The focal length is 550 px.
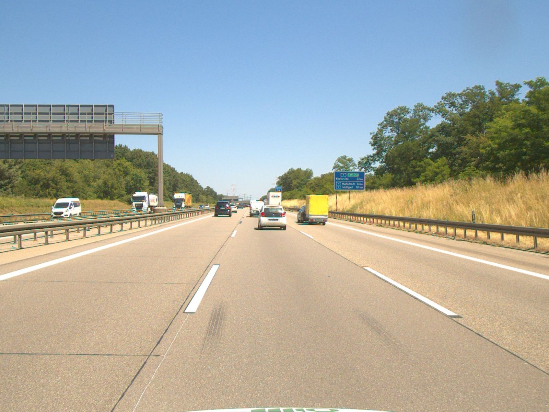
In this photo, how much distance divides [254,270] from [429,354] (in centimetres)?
716

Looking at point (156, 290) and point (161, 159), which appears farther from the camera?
point (161, 159)

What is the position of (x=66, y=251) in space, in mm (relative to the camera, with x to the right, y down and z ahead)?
(-6145, 1278, 16271)

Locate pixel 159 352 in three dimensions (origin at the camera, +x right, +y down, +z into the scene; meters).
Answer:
(-1.18, 1.42, 5.66)

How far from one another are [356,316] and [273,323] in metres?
1.24

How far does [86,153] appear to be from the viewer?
48.3 meters

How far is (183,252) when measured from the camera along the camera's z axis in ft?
53.6

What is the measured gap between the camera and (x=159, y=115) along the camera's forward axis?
4715 centimetres

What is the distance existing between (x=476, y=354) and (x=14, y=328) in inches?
201

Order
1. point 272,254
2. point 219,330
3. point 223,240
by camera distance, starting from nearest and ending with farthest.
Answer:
1. point 219,330
2. point 272,254
3. point 223,240

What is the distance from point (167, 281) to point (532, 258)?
1160 centimetres

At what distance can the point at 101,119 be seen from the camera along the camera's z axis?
4707 centimetres

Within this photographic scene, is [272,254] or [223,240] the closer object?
[272,254]

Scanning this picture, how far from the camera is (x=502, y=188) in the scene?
31987 mm

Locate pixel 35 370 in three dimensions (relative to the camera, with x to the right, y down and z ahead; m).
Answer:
(-2.11, 1.38, 4.87)

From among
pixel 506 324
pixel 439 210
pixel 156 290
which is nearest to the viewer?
pixel 506 324

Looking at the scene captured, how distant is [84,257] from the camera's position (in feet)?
47.8

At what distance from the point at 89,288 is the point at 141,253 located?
651 centimetres

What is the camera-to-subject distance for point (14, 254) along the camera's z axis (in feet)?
49.7

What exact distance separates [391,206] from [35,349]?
47.2 meters

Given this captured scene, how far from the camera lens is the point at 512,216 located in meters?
26.4

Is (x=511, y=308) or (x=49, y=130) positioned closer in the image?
(x=511, y=308)

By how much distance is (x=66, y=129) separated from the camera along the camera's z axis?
1848 inches
